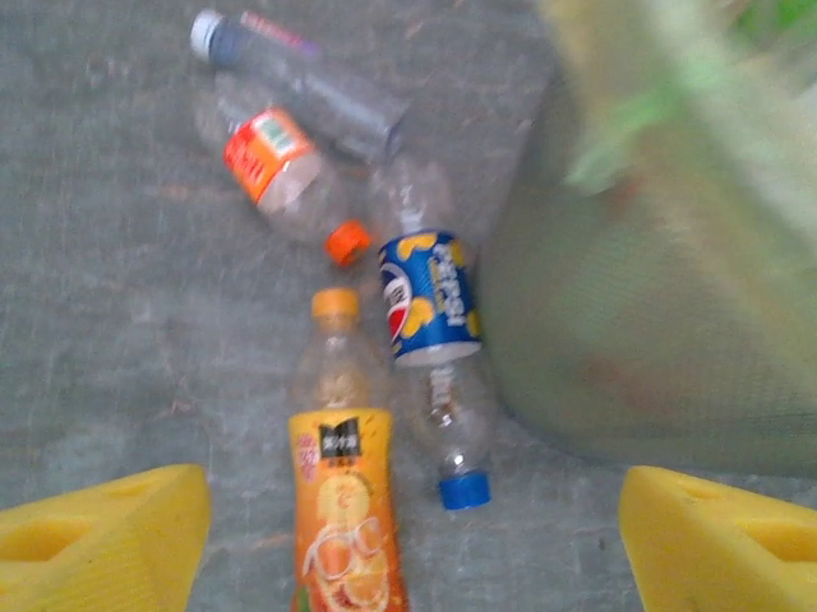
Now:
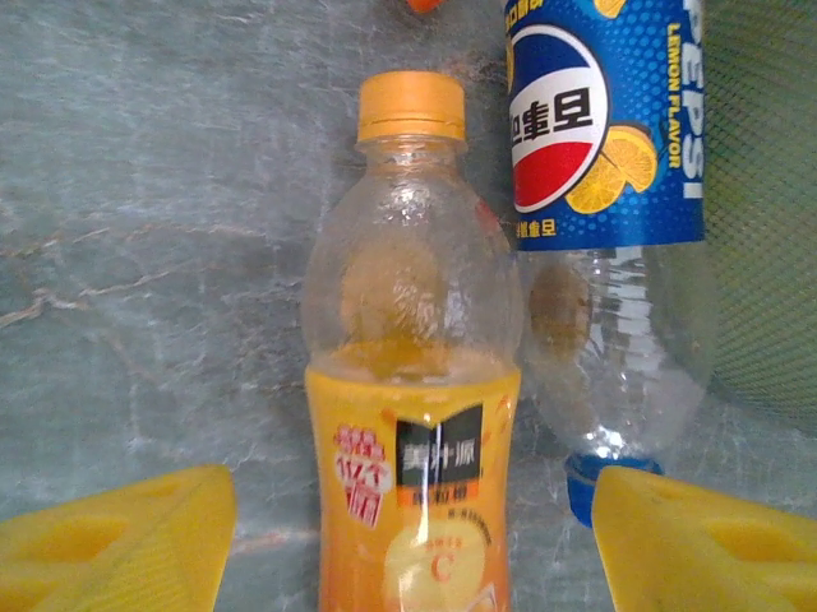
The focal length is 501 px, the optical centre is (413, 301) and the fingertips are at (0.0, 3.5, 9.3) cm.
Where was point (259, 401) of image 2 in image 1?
[272, 454]
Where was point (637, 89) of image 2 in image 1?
[421, 282]
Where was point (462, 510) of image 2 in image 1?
[353, 471]
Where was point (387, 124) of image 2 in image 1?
[323, 310]
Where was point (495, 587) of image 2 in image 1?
[378, 520]
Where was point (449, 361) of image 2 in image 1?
[345, 401]
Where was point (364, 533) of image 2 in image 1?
[309, 487]
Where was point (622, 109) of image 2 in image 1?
[417, 290]
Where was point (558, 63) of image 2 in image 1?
[392, 277]
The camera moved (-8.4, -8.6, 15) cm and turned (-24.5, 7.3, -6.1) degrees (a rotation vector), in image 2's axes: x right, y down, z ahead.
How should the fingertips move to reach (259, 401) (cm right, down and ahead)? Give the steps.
Same point in image 1: (272, 454)
Lens distortion: small
Without the rotation = (272, 454) rotated by (24.5, -7.3, 6.1) degrees = (201, 217)
Shift in y = 217 - 401 = -184 px
Pixels from centre = 217 - 301 = -84 px
Depth = (focal length * move down - pixels from centre * move ahead) / shift = (501 * (-8.6) - (-84) * 15) / (-184) = (-4308.6 - (-1260)) / (-184) = -3048.6 / (-184) = 16.6 cm
Right of the camera = (x - centre x) * depth / focal length = (259 - 413) * 16.6 / 501 = -5.1 cm
Down from the camera = (y - centre y) * depth / focal length = (401 - 301) * 16.6 / 501 = 3.3 cm
Offset = (right, down, depth) - fingertips = (-5.1, 3.3, 16.6) - (0.0, 3.5, 9.3) = (-5.1, -0.2, 7.3) cm
Between the fingers? no
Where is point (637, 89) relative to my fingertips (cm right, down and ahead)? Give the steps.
Same point in image 1: (421, 282)
Lens distortion: small
Without the rotation = (421, 282) rotated by (24.5, -7.3, 6.1) degrees = (368, 46)
Shift in x = 368 - 637 = -269 px
Pixels from centre = 368 - 413 = -45 px
Depth = (focal length * move right - pixels from centre * move ahead) / shift = (501 * (-8.4) - (-45) * 15) / (-269) = (-4208.4 - (-675)) / (-269) = -3533.4 / (-269) = 13.1 cm
Right of the camera = (x - centre x) * depth / focal length = (637 - 413) * 13.1 / 501 = 5.9 cm
Down from the camera = (y - centre y) * depth / focal length = (89 - 301) * 13.1 / 501 = -5.5 cm
Offset = (right, down, depth) - fingertips = (5.9, -5.5, 13.1) - (0.0, 3.5, 9.3) = (5.9, -9.0, 3.8) cm
Between the fingers? no
